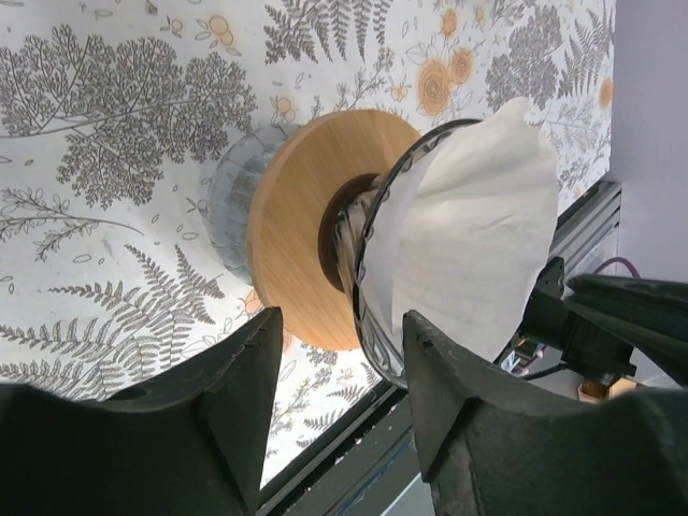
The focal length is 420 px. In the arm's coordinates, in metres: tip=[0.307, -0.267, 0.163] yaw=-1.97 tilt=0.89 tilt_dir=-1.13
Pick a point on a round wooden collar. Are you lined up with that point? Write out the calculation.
Round wooden collar: at (342, 145)
Where the gripper would land if lowered straight down: (340, 316)
Offset right in the image ≈ 0.034 m
Offset up in the image ≈ 0.060 m
Image right, in the arm's axes = (cos(yaw), sin(yaw)) = (cos(-1.97), sin(-1.97)) = (-0.389, -0.921)
Image up, in the arm's axes = (-sin(yaw), cos(yaw)) = (0.921, -0.389)
Move = offset right * image right + offset up * image up = 0.034 * (-0.389, -0.921) + 0.060 * (0.921, -0.389) = (0.042, -0.055) m
Target = tip + move = (0.307, -0.267) + (0.042, -0.055) = (0.349, -0.322) m
Length of the move = sqrt(0.042^2 + (-0.055)^2) = 0.069 m
Lined up (within 0.02 m)? 0.069 >= 0.02, so no
